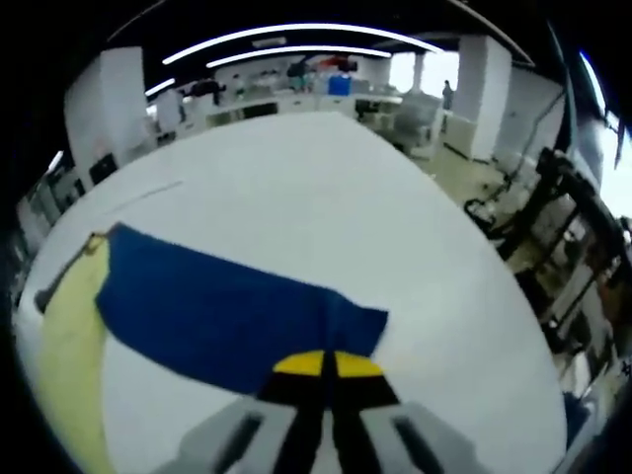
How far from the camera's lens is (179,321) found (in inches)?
4.99

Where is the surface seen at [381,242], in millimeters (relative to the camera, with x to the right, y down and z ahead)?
(52, -12, 183)

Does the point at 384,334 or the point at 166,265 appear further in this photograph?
the point at 166,265

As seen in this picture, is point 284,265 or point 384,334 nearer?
point 384,334

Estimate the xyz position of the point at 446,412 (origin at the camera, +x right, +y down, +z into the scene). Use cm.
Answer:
(8.0, 10.3, 8.9)

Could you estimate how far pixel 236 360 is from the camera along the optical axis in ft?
0.373

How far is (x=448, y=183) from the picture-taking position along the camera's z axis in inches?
75.72

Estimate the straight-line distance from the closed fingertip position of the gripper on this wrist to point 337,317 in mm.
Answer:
16

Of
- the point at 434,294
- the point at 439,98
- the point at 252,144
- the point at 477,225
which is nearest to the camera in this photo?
the point at 434,294

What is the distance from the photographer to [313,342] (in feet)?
0.399

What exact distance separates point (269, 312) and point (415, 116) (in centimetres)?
238.4

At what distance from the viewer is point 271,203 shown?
222mm

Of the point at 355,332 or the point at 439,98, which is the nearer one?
the point at 355,332

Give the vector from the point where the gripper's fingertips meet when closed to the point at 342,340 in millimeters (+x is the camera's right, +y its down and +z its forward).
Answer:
(0, -4, -11)

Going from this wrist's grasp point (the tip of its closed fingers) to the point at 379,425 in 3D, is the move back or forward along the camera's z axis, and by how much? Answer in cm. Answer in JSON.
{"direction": "back", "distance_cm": 7.9}

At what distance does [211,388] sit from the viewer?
0.103 m

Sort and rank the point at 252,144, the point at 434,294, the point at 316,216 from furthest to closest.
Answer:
the point at 252,144, the point at 316,216, the point at 434,294

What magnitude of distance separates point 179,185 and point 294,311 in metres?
0.314

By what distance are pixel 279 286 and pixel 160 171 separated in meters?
0.455

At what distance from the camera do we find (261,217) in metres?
0.208

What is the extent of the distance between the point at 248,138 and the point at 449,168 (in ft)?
8.905

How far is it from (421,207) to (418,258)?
7.9cm

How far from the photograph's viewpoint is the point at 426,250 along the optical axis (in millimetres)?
176

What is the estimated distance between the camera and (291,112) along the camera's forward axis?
1746 millimetres

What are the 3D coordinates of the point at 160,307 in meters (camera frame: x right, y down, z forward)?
(-0.140, 0.045, 0.133)

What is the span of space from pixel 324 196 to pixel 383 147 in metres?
0.198

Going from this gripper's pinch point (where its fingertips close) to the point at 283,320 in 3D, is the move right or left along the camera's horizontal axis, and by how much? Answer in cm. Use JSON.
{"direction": "left", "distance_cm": 3.8}
